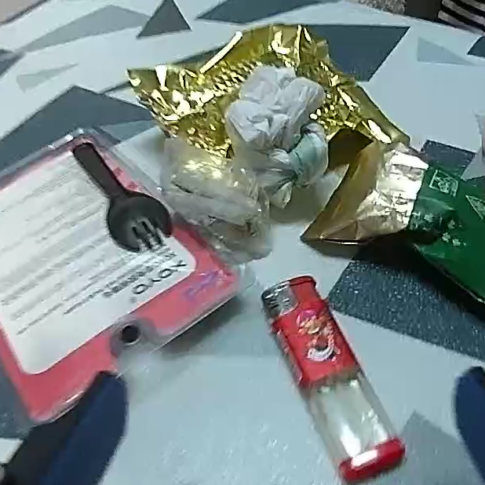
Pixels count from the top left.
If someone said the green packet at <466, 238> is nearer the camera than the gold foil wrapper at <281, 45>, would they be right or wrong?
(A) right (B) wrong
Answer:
(A) right
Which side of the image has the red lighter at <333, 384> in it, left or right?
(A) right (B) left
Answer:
(A) right
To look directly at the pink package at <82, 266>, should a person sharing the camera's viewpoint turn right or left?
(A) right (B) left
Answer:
(B) left
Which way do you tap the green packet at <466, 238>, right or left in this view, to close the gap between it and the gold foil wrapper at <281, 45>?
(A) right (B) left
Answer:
(B) left
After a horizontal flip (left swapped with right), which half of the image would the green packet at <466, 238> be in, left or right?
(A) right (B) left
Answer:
(B) left
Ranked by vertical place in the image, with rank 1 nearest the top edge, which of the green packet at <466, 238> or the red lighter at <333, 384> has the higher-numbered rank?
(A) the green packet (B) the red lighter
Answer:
(B) the red lighter
